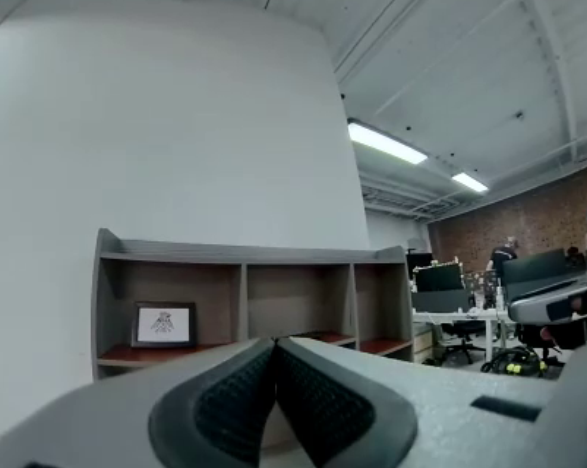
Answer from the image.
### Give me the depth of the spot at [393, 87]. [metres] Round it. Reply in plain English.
Its depth is about 1.8 meters.

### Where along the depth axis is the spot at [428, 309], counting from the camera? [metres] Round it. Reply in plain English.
The spot at [428, 309] sits about 2.4 meters away.

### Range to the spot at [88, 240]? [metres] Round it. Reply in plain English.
0.4 meters.

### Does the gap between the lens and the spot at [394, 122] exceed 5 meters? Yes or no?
No.

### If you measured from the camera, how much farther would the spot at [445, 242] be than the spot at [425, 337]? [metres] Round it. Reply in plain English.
The spot at [445, 242] sits 2.2 meters further back.

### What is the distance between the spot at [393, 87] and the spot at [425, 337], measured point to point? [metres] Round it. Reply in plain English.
Close to 2.9 meters.

